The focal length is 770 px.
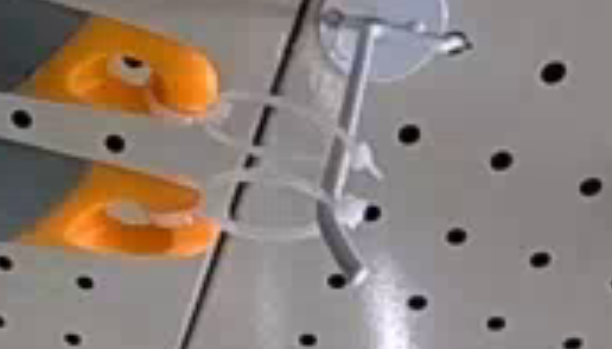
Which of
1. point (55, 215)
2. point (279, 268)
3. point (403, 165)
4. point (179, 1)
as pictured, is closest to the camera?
point (55, 215)

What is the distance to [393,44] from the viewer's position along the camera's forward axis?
21.6cm

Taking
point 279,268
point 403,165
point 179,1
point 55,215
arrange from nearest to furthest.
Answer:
point 55,215 < point 179,1 < point 403,165 < point 279,268

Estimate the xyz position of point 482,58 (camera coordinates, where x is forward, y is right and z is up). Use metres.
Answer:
(0.225, 0.047, 0.031)

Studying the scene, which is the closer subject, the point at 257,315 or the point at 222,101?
the point at 222,101

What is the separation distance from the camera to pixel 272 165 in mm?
240

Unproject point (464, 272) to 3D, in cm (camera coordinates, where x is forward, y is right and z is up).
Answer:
(26.3, 5.1, -3.3)

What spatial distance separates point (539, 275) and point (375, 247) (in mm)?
55

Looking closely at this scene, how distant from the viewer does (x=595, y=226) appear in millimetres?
255

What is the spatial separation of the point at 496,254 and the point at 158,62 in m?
0.154

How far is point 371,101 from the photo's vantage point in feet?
0.755

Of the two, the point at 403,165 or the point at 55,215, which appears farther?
the point at 403,165

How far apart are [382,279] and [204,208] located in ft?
0.215

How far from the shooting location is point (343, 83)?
0.731 ft

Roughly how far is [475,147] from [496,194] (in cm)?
1.8

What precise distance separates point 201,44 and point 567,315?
0.156 metres

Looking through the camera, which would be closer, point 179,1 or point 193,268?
point 179,1

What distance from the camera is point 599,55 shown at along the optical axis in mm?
226

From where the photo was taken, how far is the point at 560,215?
0.829ft

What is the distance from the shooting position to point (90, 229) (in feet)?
0.457

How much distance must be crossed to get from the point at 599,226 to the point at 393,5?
0.101m

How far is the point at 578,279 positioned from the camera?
0.871 feet

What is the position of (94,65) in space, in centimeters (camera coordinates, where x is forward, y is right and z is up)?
(14.4, -4.0, 2.0)
